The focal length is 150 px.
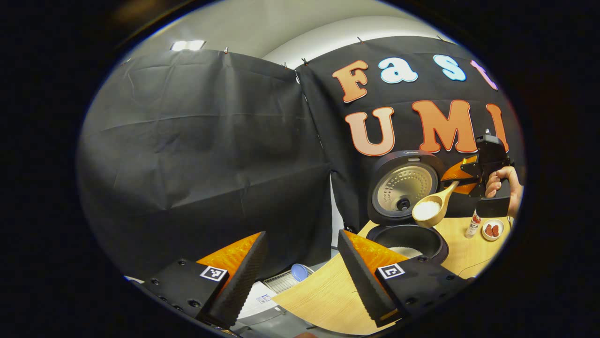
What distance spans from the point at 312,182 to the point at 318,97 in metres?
0.788

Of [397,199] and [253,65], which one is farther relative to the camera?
[253,65]

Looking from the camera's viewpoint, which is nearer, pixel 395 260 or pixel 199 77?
pixel 395 260

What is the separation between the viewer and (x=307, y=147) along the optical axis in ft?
3.426

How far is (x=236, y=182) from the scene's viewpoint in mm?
607

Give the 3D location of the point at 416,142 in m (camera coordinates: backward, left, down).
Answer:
(-0.613, -0.617, -0.168)

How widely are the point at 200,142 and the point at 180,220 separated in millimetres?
369

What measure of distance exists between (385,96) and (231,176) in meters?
0.965

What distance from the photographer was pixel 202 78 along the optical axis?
0.494 metres

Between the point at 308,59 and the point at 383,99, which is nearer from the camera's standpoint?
the point at 383,99

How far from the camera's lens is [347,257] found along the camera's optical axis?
108mm

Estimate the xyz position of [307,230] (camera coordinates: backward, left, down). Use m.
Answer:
(-1.032, -0.050, 0.511)

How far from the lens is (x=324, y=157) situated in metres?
1.184

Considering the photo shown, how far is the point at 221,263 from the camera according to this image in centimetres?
7.7

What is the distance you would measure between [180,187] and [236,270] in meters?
0.542

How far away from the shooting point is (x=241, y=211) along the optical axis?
0.605 m

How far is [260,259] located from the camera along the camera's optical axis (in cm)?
11.6
